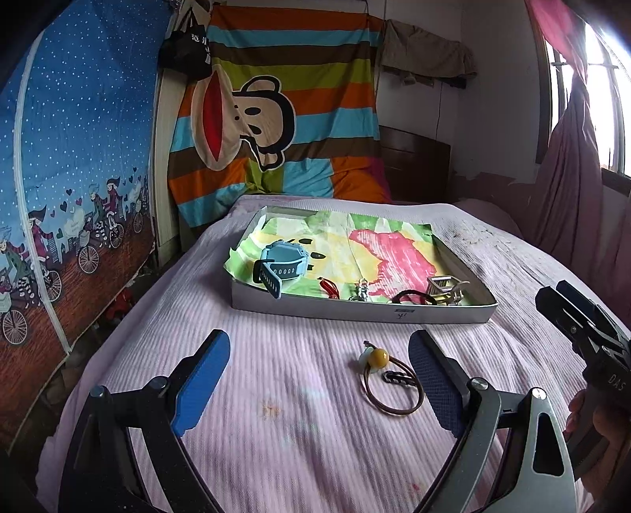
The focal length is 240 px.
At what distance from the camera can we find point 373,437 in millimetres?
138

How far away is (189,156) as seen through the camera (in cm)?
108.4

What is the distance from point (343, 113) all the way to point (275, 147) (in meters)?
0.487

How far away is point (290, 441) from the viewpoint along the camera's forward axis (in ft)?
0.427

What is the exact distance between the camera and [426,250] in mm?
430

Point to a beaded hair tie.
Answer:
[388, 379]

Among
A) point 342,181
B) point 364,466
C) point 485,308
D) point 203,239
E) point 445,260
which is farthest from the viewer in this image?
point 342,181

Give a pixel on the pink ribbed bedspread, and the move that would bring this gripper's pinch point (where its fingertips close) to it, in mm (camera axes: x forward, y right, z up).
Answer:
(276, 414), offset (15, -28, -69)

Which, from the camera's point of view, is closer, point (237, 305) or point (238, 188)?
point (237, 305)

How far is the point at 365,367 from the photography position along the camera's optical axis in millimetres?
190

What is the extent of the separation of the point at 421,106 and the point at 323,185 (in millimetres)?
1096

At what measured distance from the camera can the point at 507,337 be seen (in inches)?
9.54

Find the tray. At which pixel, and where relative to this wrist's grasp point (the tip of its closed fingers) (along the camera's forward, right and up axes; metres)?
(355, 311), offset (0.110, 0.039, -0.012)

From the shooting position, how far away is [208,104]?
1.049m

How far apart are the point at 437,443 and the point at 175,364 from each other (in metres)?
0.213

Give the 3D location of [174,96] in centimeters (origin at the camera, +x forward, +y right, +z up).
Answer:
(89.9, -76.9, 91.8)

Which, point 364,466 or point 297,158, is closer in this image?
point 364,466

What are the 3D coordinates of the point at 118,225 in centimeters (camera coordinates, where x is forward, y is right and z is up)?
(66.6, -73.5, 15.0)

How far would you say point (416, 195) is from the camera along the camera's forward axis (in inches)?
65.47

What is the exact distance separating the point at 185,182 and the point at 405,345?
1.311m

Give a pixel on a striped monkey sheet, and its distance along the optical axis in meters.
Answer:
[284, 106], 1.273 meters
